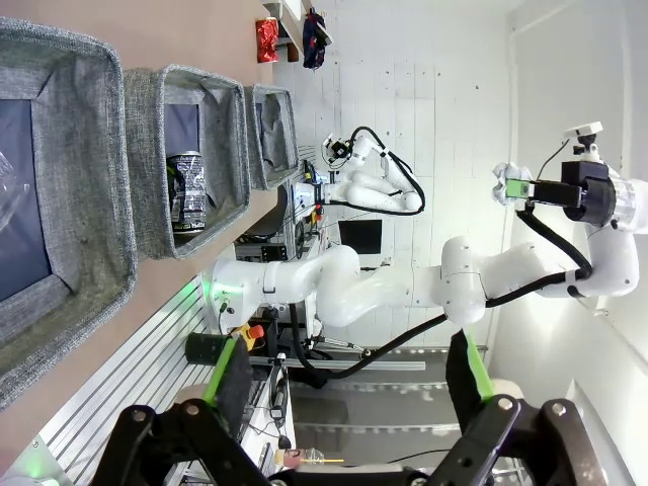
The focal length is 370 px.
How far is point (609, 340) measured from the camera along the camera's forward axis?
173.2cm

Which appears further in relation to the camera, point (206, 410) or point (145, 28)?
point (145, 28)

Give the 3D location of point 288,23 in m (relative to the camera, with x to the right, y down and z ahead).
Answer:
(-0.229, -1.274, 1.809)

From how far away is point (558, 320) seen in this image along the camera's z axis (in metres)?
2.408

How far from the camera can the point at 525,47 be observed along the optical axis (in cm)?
272.8

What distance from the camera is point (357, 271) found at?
0.938 metres

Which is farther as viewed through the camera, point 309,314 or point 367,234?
point 367,234

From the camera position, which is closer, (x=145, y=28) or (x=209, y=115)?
(x=145, y=28)

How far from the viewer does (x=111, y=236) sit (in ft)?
0.945

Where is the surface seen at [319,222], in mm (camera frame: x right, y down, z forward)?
(-59, -174, 2437)

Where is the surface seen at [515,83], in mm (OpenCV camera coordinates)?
(1871, -1645, 3080)

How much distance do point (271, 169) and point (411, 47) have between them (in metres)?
3.032

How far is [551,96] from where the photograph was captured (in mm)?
2429

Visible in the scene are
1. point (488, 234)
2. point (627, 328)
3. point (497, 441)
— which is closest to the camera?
point (497, 441)

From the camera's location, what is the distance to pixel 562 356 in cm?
228.4

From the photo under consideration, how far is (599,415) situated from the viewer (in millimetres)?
1684

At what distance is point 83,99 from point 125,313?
257 mm

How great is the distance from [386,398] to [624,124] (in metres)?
3.048

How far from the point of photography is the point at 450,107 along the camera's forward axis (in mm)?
3322

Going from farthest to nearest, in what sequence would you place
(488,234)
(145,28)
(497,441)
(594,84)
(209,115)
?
(488,234) → (594,84) → (209,115) → (145,28) → (497,441)

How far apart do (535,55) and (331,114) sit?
2.065 m

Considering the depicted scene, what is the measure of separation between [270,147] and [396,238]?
9.639ft

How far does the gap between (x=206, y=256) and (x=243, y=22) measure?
55.3 cm
